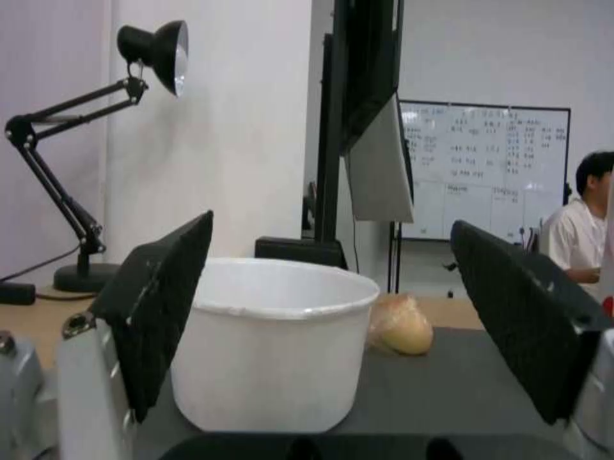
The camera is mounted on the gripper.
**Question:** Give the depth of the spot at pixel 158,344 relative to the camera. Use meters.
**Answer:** Its depth is about 0.088 meters.

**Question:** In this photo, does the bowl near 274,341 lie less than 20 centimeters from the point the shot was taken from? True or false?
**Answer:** False.

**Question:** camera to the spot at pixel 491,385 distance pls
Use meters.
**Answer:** Depth: 0.384 meters.

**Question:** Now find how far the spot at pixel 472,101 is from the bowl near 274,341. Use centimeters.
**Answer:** About 322.7 centimeters.

